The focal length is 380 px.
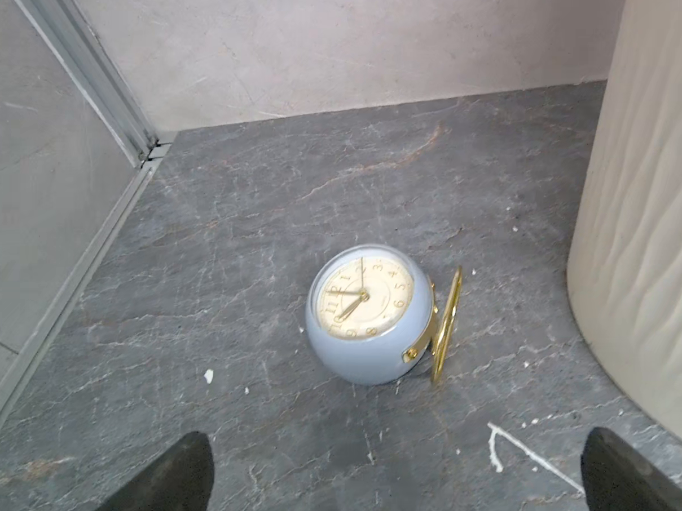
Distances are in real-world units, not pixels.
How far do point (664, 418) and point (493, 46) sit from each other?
40.6 centimetres

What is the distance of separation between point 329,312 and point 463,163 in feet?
0.725

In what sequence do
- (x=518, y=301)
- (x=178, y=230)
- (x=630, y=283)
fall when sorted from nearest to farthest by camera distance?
(x=630, y=283) < (x=518, y=301) < (x=178, y=230)

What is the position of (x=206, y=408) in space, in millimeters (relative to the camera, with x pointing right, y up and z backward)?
(-90, -99, -286)

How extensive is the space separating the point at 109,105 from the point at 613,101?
0.565 metres

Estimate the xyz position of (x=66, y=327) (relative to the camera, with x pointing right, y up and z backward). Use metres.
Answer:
(-0.227, -0.056, -0.365)

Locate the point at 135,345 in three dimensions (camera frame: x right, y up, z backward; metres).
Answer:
(-0.160, -0.067, -0.336)

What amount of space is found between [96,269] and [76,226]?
120mm

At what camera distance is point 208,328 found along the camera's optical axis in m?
0.328

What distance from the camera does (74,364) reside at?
0.339 metres

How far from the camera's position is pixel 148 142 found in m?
0.569

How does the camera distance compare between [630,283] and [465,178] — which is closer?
[630,283]

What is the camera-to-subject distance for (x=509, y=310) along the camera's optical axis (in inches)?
10.60

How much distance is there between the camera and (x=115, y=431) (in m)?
0.294

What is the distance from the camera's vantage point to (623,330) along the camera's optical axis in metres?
0.192

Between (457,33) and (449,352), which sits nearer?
(449,352)

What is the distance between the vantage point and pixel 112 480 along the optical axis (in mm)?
273

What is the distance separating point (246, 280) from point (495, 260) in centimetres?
21.4

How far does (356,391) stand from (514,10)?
422mm

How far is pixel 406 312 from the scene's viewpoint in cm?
22.8

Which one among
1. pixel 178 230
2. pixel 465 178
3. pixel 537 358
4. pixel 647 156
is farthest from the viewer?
pixel 178 230

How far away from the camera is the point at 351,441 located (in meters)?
0.246
